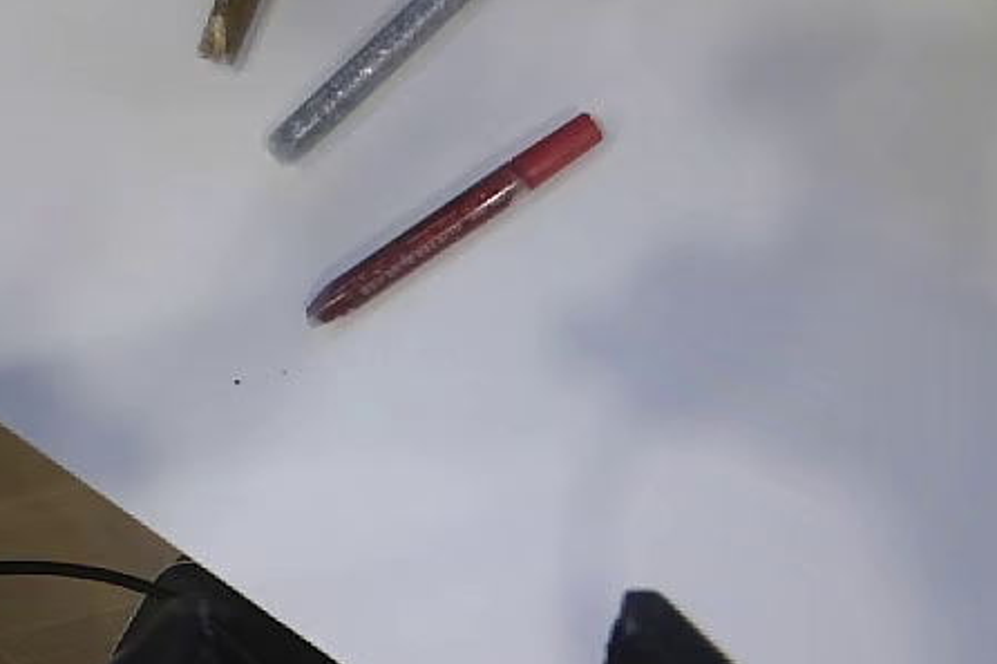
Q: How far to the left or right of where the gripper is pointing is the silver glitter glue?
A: Maybe 22 mm right.
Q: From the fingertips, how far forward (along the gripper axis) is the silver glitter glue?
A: Approx. 353 mm.
